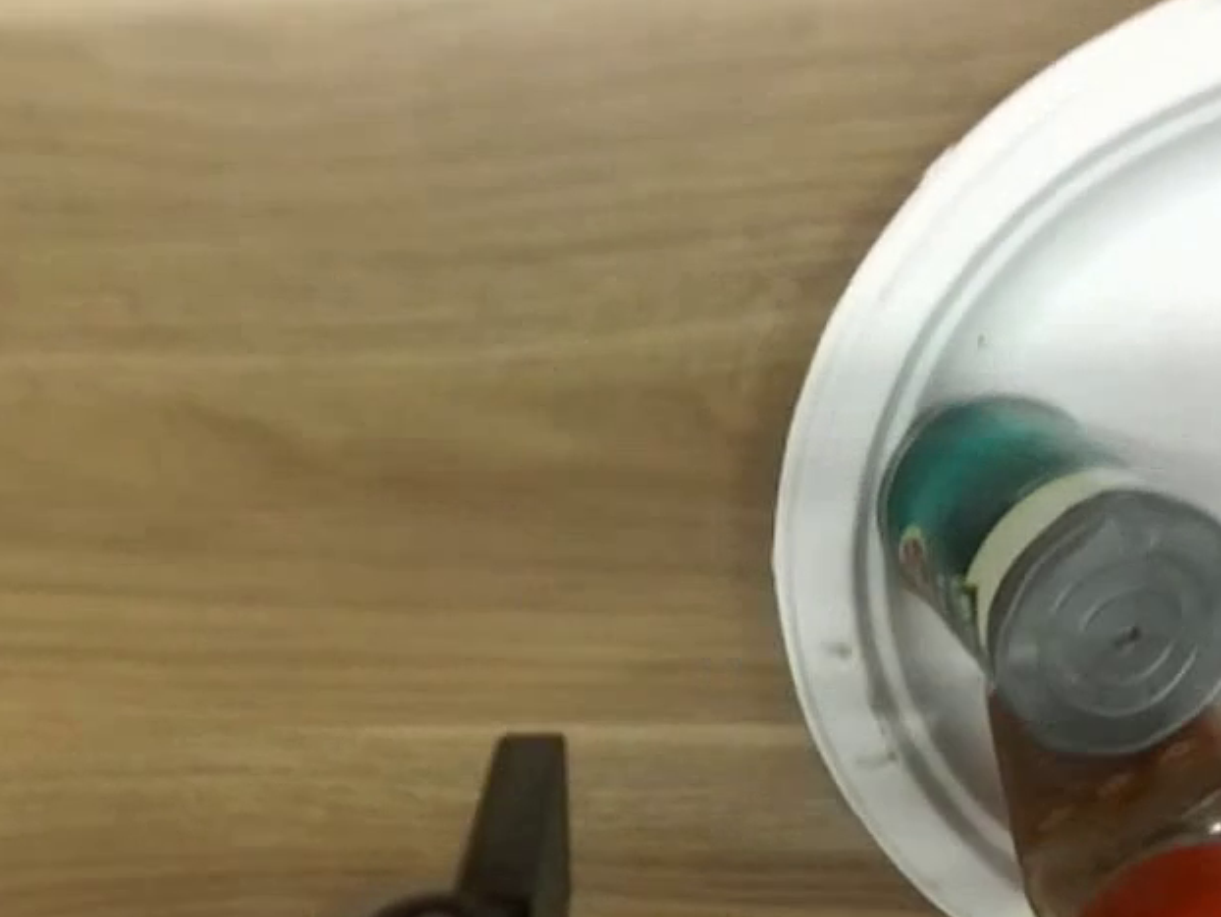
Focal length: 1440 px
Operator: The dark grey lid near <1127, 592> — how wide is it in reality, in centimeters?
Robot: About 4.3 cm, judging by the image.
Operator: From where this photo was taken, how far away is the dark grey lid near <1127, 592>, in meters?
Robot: 0.224 m from the camera.
